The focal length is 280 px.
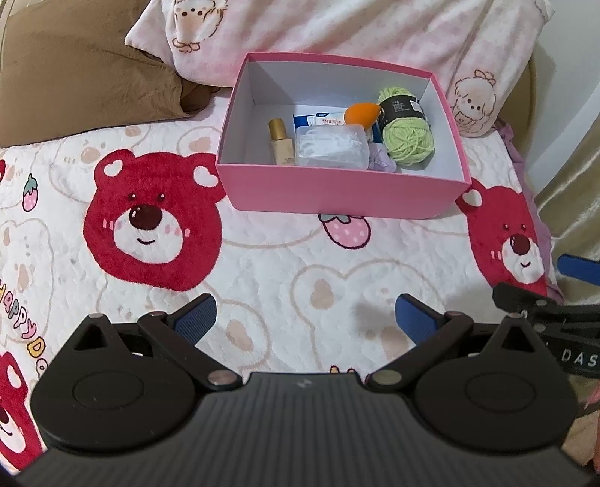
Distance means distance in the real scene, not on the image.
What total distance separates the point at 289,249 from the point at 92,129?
44.9 cm

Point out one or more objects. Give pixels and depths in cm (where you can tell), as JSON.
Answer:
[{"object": "clear plastic case", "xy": [330, 146]}, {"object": "gold-capped bottle", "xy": [279, 141], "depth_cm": 36.6}, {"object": "brown pillow", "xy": [75, 67]}, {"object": "green yarn ball", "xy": [407, 129], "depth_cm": 34.5}, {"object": "orange sponge", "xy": [362, 114], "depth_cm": 34.5}, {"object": "pink box", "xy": [338, 191], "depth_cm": 31.1}]

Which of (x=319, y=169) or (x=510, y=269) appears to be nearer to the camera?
(x=319, y=169)

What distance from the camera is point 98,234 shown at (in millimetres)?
326

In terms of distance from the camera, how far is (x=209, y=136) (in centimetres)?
40.2

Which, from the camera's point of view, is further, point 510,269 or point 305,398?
point 510,269

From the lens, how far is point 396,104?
1.175ft

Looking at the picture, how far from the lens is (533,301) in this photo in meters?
0.121

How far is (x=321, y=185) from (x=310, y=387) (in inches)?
10.13

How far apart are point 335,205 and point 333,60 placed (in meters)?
0.213

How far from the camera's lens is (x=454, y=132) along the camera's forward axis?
30.9 cm

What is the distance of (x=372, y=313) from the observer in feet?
1.038

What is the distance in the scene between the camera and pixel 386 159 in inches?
14.42

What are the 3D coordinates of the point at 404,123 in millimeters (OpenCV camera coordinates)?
(140, -148, 347)

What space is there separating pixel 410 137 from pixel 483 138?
24.5cm

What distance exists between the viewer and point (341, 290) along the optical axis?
0.328 metres

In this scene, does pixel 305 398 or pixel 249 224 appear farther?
pixel 249 224

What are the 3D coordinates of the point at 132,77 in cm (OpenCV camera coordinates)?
(-27.8, -25.2, 34.4)
